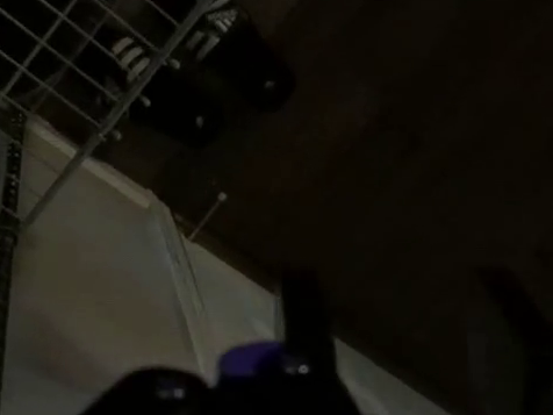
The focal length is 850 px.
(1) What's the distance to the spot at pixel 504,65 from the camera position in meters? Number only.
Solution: 1.43
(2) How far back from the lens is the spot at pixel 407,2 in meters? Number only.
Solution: 1.34
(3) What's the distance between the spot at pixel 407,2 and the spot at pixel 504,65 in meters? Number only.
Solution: 0.21
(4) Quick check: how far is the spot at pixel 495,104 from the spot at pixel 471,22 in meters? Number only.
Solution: 0.15
